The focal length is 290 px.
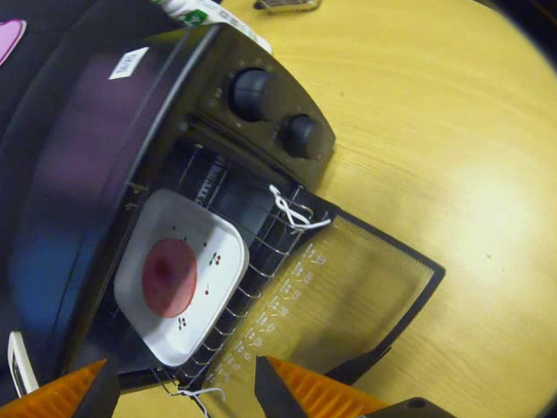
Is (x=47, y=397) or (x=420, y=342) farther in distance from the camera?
(x=420, y=342)

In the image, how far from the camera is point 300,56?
1.122ft

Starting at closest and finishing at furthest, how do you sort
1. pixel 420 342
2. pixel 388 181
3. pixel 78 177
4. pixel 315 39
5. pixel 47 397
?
pixel 47 397, pixel 78 177, pixel 420 342, pixel 388 181, pixel 315 39

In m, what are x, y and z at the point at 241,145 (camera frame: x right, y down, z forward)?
(-0.021, -0.044, 0.175)

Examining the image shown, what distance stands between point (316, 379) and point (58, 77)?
2.249 feet

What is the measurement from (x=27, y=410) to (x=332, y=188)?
0.943 feet

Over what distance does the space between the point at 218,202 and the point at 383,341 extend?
225 millimetres

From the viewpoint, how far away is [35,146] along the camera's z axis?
0.433 meters

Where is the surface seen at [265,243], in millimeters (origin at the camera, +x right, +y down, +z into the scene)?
(-10, 32, 243)

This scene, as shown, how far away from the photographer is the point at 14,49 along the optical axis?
321mm

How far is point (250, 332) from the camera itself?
0.873ft

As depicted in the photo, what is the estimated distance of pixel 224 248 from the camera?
0.727ft

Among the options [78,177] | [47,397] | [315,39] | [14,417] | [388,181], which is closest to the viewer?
[14,417]

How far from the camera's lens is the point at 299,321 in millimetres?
249

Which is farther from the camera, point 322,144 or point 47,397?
point 322,144

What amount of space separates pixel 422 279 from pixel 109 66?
1.048ft

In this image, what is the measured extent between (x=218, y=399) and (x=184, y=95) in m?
0.325

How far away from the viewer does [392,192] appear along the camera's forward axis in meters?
0.252

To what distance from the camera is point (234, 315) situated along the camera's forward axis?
0.715ft

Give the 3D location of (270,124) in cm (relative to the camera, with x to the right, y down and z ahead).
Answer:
(-0.2, -6.2, 18.5)

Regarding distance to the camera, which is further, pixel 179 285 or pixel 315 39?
pixel 315 39

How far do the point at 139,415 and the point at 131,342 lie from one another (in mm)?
184

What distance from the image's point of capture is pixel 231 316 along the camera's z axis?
21.9cm
